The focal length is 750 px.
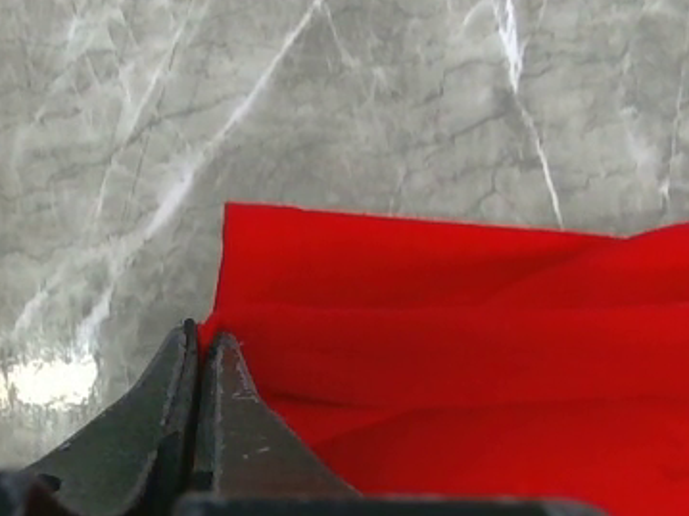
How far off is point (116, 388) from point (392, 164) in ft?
0.313

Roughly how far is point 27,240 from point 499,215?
0.128 metres

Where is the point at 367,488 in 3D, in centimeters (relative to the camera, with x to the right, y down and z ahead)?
(0.5, 5.9, 19.3)

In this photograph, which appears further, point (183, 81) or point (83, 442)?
point (183, 81)

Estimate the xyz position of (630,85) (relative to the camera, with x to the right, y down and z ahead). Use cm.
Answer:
(8.3, -5.1, 23.3)

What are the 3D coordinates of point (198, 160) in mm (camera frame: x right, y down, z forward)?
(-39, -26, 197)

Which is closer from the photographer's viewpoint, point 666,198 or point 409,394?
point 409,394

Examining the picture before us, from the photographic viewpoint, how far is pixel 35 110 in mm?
188

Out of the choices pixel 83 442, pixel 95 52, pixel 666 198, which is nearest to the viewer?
pixel 83 442

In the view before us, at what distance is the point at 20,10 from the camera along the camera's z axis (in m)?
0.191

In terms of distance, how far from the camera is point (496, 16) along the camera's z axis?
22.5 centimetres

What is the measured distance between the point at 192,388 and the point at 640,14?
0.191m

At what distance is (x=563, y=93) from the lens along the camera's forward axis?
8.94 inches

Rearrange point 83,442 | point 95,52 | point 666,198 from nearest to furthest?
point 83,442
point 95,52
point 666,198

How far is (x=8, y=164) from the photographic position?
0.185m

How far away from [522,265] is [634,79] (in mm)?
70

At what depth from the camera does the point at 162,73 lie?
7.80 inches

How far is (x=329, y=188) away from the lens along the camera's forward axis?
0.205 m

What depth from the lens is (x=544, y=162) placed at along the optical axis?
222 millimetres

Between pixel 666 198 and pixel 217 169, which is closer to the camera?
pixel 217 169

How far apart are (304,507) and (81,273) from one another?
6.54 inches

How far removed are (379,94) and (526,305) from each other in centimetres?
7.0

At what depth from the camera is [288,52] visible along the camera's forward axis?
20.8 centimetres
